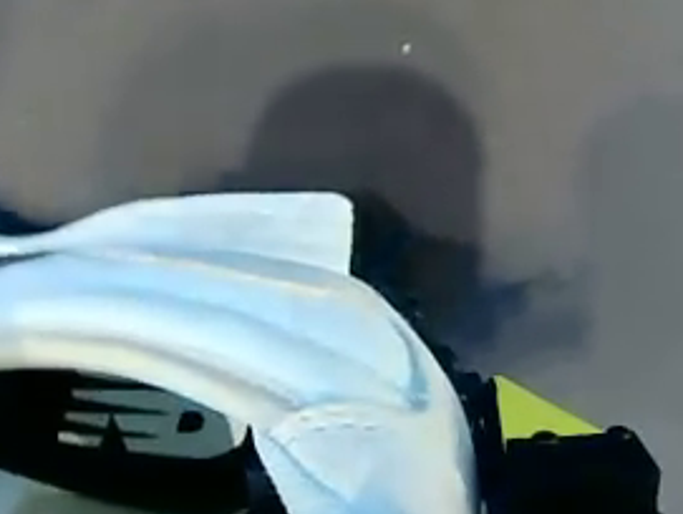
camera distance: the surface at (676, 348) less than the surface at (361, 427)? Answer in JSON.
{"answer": false}
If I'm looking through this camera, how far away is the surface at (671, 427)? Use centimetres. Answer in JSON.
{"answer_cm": 17}
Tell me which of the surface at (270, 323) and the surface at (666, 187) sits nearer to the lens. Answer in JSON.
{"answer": "surface at (270, 323)"}
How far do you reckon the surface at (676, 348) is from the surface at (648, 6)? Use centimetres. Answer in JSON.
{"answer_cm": 12}
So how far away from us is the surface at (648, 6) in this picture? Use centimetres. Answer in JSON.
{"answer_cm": 14}
